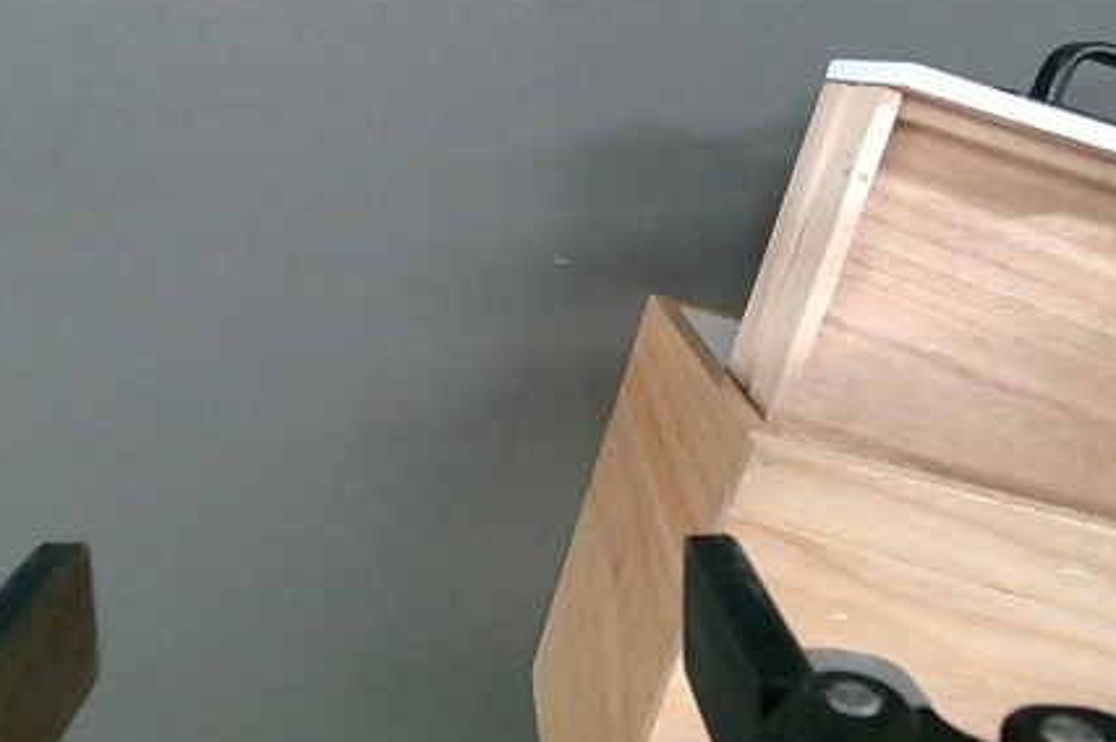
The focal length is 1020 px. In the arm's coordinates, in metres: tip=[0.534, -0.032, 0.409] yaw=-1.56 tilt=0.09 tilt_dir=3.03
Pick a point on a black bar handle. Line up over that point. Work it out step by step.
Black bar handle: at (1080, 53)
Going straight down, the gripper lands at: (447, 202)
Offset right in the image ≈ 0.263 m
Offset up in the image ≈ 0.081 m
Image right, in the arm's axes = (cos(yaw), sin(yaw)) = (cos(-1.56), sin(-1.56)) = (0.011, -1.000)
Image up, in the arm's axes = (-sin(yaw), cos(yaw)) = (1.000, 0.011)
Move = offset right × image right + offset up × image up = 0.263 × (0.011, -1.000) + 0.081 × (1.000, 0.011) = (0.084, -0.262) m
Target = tip + move = (0.534, -0.032) + (0.084, -0.262) = (0.618, -0.294) m
Length of the move = √(0.084² + (-0.262)²) = 0.275 m
Lined up before moving (within 0.02 m)? 0.275 ≥ 0.02, so no
